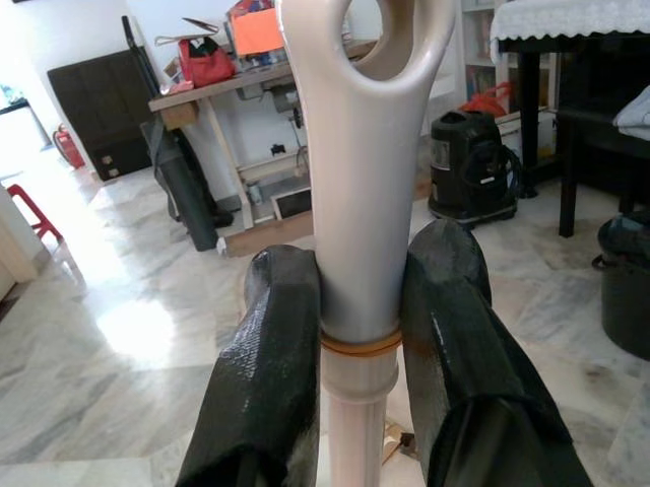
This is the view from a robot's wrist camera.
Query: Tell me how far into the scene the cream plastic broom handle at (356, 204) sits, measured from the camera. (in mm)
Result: 78 millimeters
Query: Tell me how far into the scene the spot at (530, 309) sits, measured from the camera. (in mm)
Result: 1181 millimeters
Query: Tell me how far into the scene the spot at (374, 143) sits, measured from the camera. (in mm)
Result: 71 millimeters
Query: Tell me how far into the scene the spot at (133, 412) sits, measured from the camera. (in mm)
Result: 1192 millimeters
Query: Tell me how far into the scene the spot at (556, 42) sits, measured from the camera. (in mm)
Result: 1298 millimeters
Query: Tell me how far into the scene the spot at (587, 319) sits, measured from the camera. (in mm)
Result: 1105 millimeters
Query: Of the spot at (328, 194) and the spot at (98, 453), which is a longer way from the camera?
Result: the spot at (98, 453)
